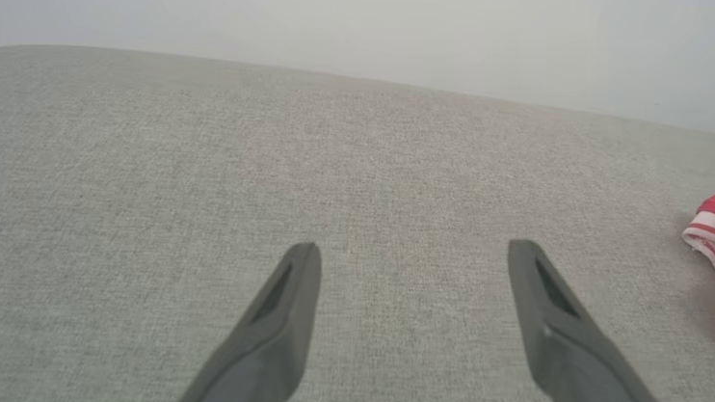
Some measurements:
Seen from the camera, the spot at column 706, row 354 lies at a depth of 20.9 cm.
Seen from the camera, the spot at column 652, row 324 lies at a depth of 22.0 cm.
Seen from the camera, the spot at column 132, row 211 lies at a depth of 25.6 cm.
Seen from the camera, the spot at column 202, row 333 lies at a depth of 20.4 cm.
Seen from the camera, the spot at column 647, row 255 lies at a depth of 25.6 cm.
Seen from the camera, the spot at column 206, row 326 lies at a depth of 20.6 cm.
